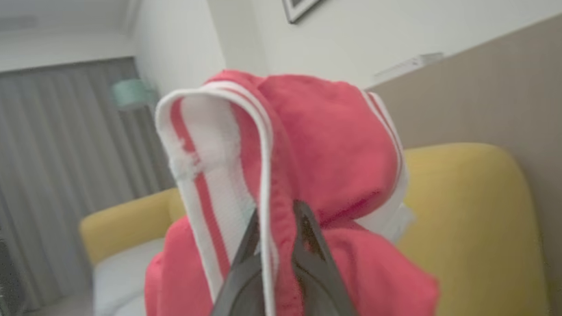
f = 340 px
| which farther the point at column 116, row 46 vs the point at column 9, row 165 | The point at column 116, row 46 |
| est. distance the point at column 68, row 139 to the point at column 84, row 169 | 31 centimetres |
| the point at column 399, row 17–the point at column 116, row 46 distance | 301 centimetres |
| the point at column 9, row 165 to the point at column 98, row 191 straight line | 73 centimetres |
